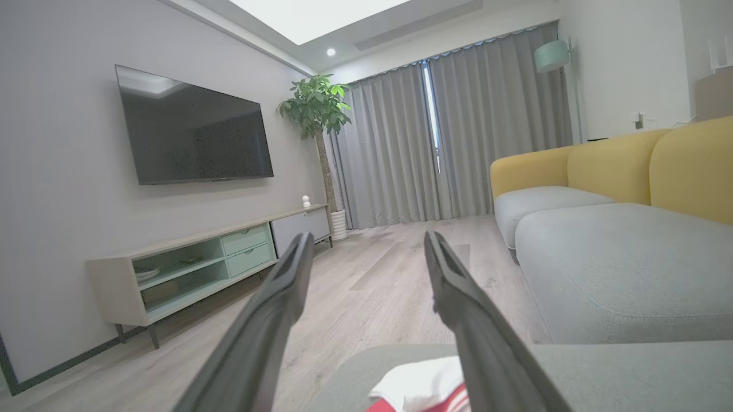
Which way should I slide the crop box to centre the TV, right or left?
Left
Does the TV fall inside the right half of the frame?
No
